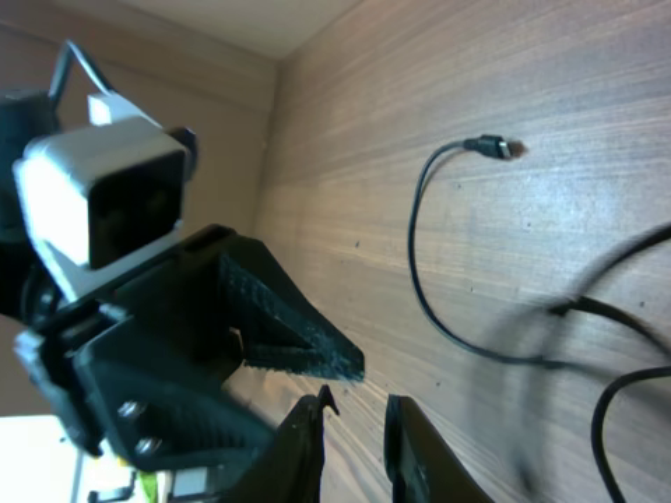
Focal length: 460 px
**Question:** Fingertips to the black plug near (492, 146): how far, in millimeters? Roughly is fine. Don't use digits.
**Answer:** three hundred sixty-one millimetres

